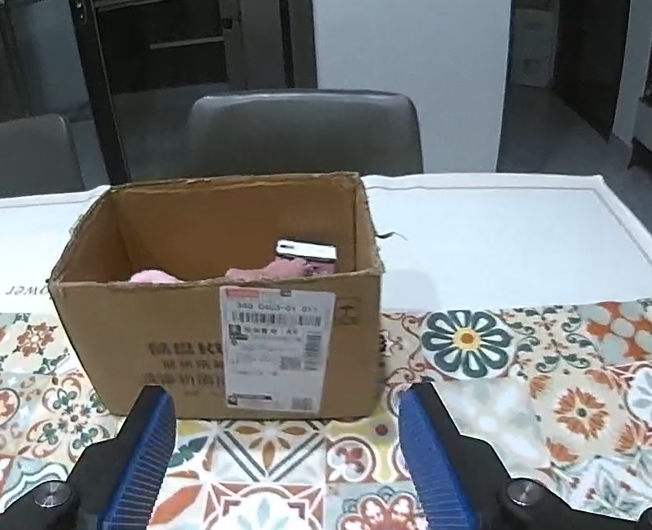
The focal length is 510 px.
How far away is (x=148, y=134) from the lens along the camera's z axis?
272.8 centimetres

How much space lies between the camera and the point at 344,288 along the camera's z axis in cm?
31.5

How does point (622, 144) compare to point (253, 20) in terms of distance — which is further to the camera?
point (622, 144)

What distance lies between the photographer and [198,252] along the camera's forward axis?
466mm

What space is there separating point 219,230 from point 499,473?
0.397 metres

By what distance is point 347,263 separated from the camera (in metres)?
0.476

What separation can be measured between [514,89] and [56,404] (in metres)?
3.579

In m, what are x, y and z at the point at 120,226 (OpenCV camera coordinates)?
(-0.193, -0.036, 0.447)

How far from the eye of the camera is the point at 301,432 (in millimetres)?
394

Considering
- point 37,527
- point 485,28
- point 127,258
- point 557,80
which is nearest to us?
point 37,527

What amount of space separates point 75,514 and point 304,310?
0.257m

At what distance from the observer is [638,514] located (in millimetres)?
306

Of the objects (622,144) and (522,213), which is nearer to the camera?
(522,213)

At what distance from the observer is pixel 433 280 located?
54.5cm

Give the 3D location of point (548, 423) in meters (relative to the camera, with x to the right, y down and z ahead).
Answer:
(0.191, 0.134, 0.387)

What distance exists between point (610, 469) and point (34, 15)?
74.76 inches

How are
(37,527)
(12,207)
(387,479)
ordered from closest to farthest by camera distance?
(37,527), (387,479), (12,207)

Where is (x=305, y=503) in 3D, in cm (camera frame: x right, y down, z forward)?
(-1.3, 17.5, 34.3)

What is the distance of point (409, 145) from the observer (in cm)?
73.2

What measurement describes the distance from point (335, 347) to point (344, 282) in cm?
5.8

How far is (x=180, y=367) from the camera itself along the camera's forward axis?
1.173 ft

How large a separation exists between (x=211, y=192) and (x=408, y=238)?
270mm

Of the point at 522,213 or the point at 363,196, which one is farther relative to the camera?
the point at 522,213
